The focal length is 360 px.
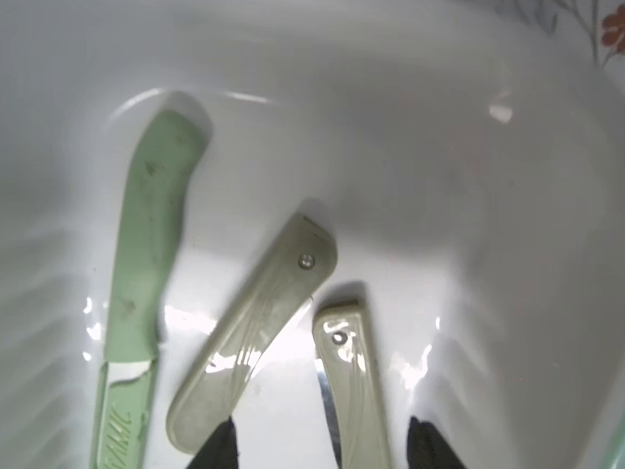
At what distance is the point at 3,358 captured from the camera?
11.5 centimetres

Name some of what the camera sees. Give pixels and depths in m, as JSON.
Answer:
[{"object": "green ceramic fruit knife", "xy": [141, 231], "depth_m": 0.125}, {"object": "grey folding knife", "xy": [255, 333], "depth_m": 0.141}]

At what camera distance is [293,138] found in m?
0.122

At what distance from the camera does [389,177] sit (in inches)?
4.95

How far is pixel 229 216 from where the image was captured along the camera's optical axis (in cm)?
12.9

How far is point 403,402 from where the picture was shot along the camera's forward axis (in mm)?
151

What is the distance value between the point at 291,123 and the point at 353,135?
0.021 meters

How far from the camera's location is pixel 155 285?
130 mm

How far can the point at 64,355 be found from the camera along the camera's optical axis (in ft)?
0.445

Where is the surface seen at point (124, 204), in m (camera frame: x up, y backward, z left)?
(0.009, -0.126, 0.063)

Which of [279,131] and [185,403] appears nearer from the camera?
[279,131]

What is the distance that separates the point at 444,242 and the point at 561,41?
72 millimetres

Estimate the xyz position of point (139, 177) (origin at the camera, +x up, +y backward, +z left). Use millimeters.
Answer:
(18, -124, 57)

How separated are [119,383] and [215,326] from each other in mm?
41

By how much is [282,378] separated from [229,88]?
0.336ft

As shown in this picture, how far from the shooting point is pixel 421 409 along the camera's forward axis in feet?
0.492

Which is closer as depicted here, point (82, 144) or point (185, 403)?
point (82, 144)

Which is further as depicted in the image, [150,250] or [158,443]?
[158,443]
